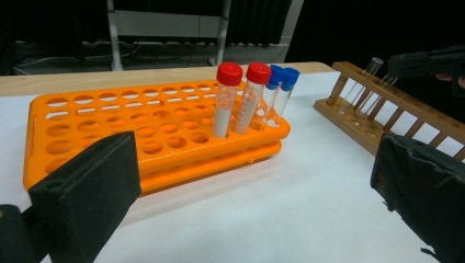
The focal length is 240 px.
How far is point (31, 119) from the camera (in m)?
0.206
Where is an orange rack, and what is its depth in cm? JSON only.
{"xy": [167, 111], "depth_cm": 25.3}
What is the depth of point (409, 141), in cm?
7.4
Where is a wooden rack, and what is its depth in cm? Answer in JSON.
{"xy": [361, 126], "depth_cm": 37.4}
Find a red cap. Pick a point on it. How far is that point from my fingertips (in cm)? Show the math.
Where the fingertips would meet: at (254, 145), depth ≈ 11.2 cm
Red cap: at (228, 73), depth ≈ 18.8 cm
Ahead = object depth - fingertip depth = 18.8 - 11.2 = 7.6 cm
Right of the fingertips ≈ -1.3 cm
Down from the fingertips ≈ -5.2 cm
Straight-line distance = sqrt(ahead^2 + right^2 + down^2) = sqrt(7.6^2 + (-1.3)^2 + (-5.2)^2) = 9.3 cm
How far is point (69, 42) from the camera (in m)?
1.372
